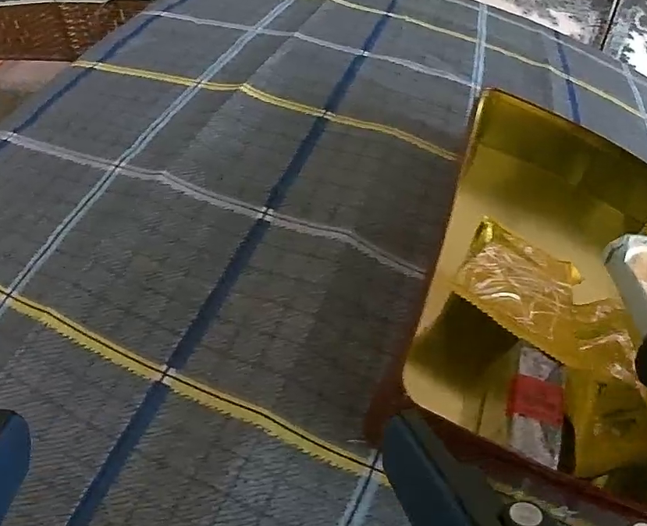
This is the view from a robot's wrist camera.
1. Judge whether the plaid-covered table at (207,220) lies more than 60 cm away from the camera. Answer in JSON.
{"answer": false}
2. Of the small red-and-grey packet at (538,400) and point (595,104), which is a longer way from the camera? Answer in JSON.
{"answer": "point (595,104)"}
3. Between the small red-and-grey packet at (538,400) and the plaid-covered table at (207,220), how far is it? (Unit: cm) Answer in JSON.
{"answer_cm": 19.3}
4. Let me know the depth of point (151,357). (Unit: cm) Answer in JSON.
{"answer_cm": 20.8}
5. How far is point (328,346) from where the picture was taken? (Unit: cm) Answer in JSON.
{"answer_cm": 22.4}
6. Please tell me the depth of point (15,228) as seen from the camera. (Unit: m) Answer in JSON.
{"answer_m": 0.242}
